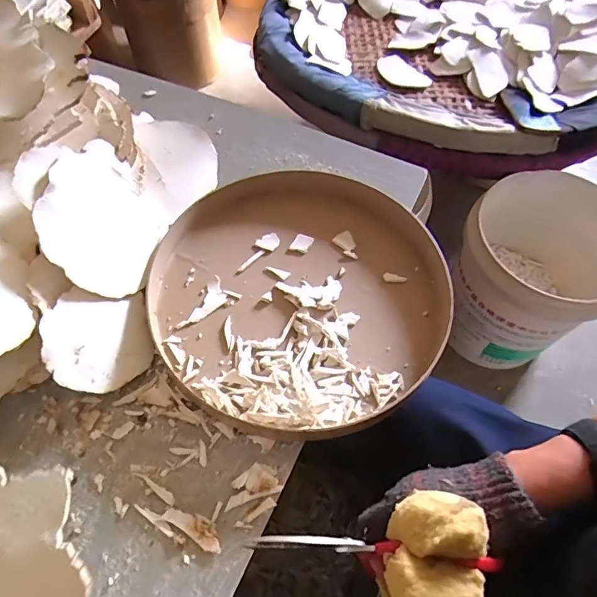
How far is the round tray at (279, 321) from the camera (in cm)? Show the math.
Endpoints: (145, 304), (452, 304)
Actual size ≈ 32.7 cm
Size in pixels = 452 - 145 = 307 px
Focal length ≈ 460 px
Depth = focal length * actual size / size in pixels = 460 * 32.7 / 307 = 49.0 cm
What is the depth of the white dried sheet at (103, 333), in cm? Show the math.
Endpoints: (40, 348), (153, 348)
Actual size ≈ 10.8 cm
Size in pixels = 153 - 40 = 113 px
Depth = focal length * actual size / size in pixels = 460 * 10.8 / 113 = 44.0 cm
